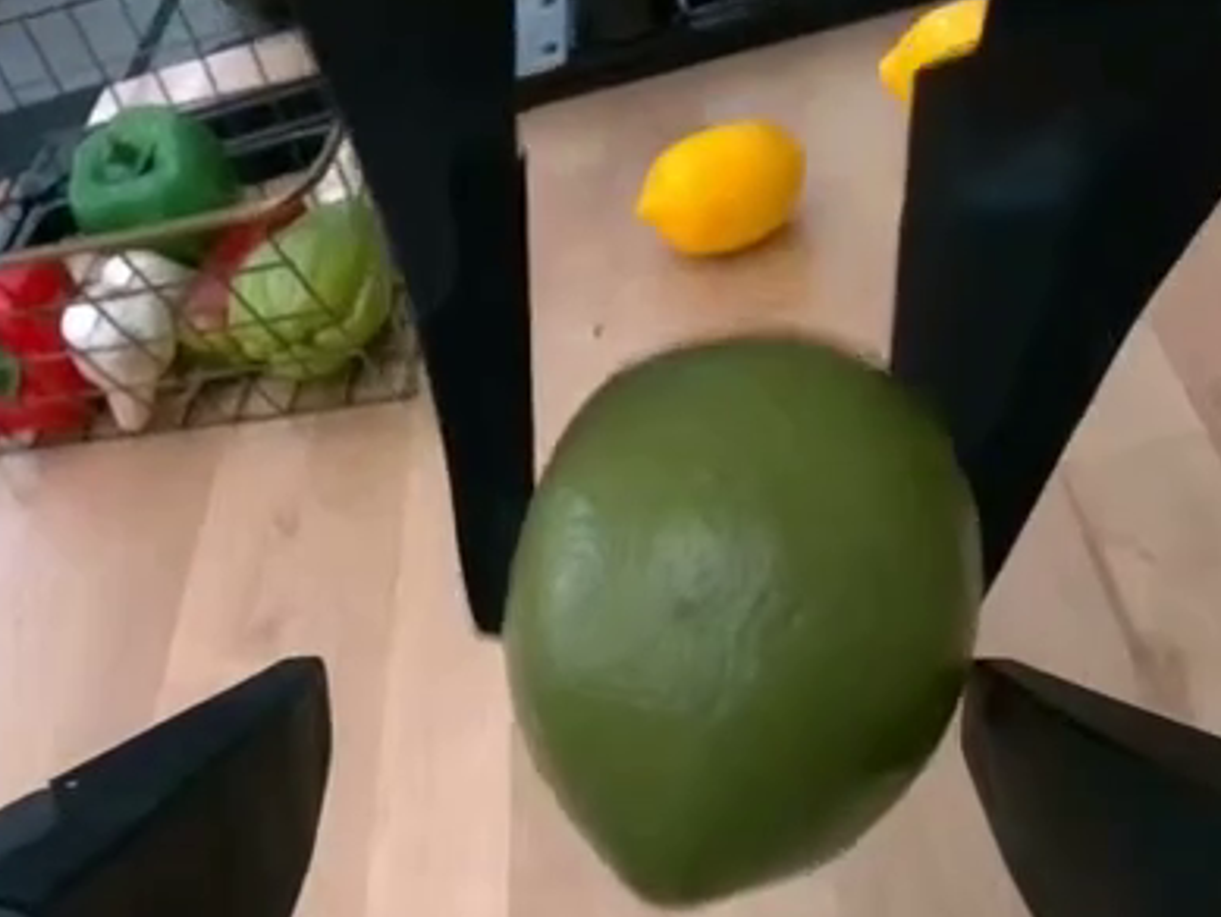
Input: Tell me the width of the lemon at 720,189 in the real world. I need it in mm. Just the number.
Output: 49
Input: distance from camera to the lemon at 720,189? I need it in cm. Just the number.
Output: 41.8
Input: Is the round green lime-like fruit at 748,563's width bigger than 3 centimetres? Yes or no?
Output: yes
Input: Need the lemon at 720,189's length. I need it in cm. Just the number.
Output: 7.0
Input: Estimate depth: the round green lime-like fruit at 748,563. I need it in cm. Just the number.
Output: 8.3
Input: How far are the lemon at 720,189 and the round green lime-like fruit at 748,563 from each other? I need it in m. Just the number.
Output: 0.370
